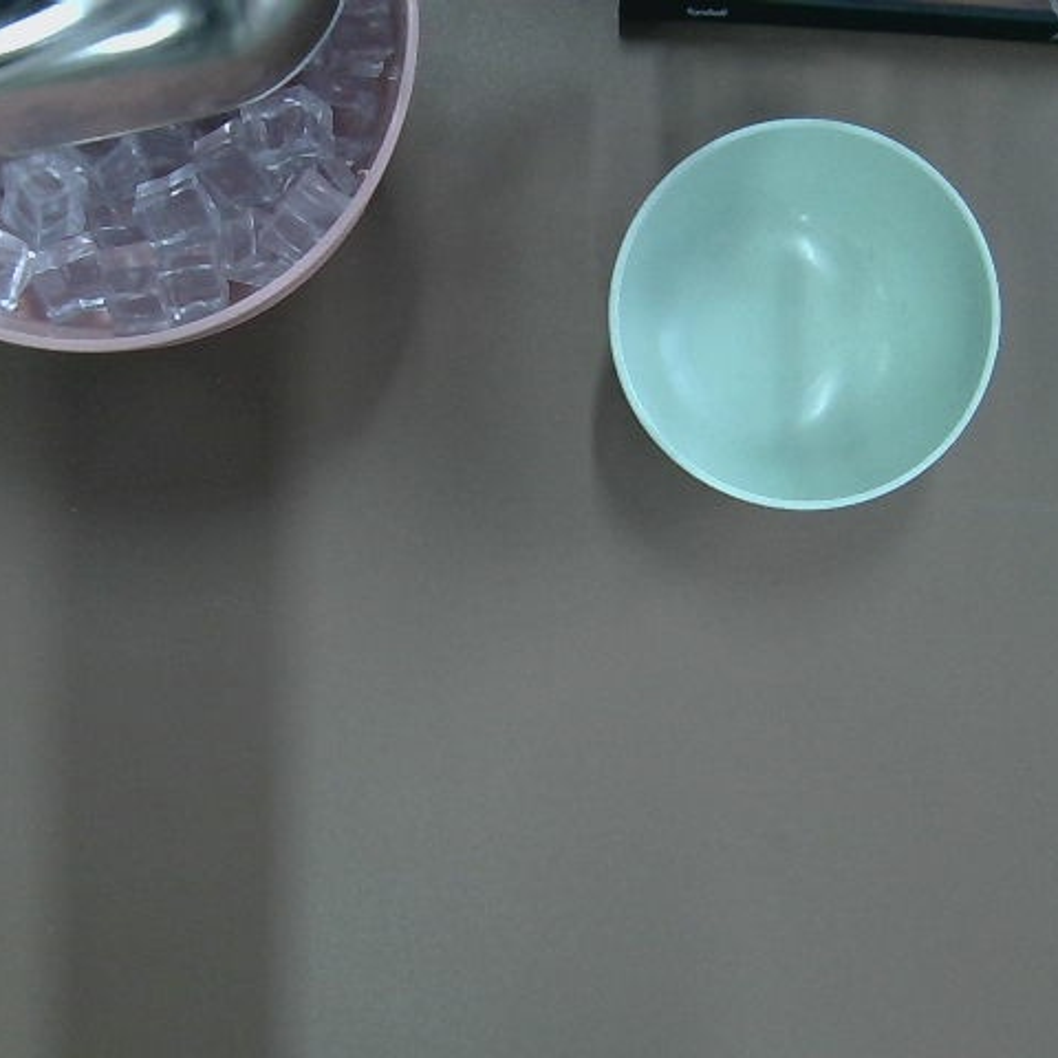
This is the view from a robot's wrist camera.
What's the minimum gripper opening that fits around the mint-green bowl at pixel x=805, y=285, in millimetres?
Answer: approx. 135 mm
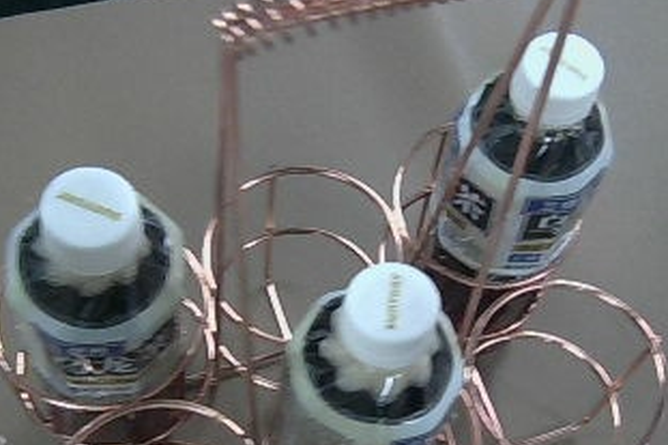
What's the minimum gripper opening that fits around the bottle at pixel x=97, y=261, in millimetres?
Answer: approx. 58 mm
